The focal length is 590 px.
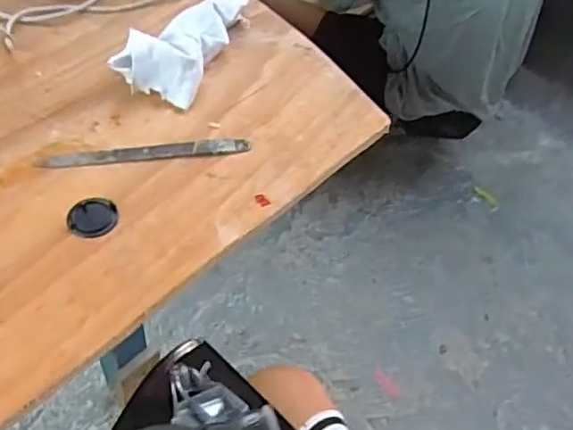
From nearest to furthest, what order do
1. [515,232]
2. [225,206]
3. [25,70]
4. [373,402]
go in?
[225,206] → [25,70] → [373,402] → [515,232]

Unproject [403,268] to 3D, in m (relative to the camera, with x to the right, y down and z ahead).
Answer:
(0.262, 0.119, 1.316)

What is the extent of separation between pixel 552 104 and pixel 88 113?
1.656 metres

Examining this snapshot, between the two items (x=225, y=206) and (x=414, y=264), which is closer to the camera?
(x=225, y=206)

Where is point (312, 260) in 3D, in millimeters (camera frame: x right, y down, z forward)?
(58, 101, 1295)

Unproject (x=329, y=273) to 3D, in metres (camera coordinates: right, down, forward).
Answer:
(0.094, 0.127, 1.283)

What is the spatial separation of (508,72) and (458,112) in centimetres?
13.2

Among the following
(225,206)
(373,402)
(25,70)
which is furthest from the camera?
(373,402)

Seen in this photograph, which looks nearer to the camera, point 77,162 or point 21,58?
point 77,162

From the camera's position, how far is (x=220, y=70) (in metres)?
0.488

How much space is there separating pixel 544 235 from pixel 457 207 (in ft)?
0.820

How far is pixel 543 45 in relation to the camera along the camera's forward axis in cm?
213.2

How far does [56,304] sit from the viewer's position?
1.128 ft

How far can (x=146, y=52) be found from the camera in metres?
0.449

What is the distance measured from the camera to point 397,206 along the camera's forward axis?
55.97 inches

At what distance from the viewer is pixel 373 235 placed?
53.60 inches

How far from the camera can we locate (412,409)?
1.109 meters

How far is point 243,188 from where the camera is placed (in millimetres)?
414

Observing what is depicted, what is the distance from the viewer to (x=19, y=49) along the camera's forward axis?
47.4cm

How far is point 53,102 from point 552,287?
3.964 feet

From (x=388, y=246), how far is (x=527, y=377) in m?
0.395

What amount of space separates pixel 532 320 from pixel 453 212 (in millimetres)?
307

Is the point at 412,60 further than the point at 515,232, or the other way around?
the point at 515,232
